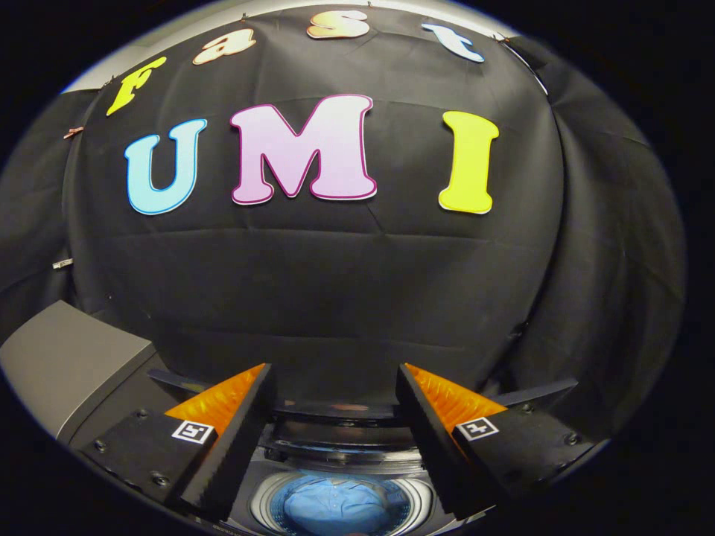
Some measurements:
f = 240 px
Operator: How far back from the lens is the black cloth wall at (332, 284)?
Robot: From where the picture was taken, the black cloth wall at (332, 284) is about 64.2 centimetres away.
Operator: Say the depth of pixel (228, 286).
Robot: The photo places pixel (228, 286) at a depth of 64.3 centimetres.
Operator: What distance is pixel (159, 243) from the camera at?
Robot: From where the picture was taken, pixel (159, 243) is about 59.0 centimetres away.
Operator: Quick one: pixel (191, 365) or pixel (204, 251), which is farther out from the camera?
Robot: Checking pixel (204, 251) against pixel (191, 365), the farther from the camera turns out to be pixel (191, 365).
Operator: How far is pixel (437, 163) from where the picture was taken?
Robot: Pixel (437, 163) sits 54.3 centimetres from the camera.
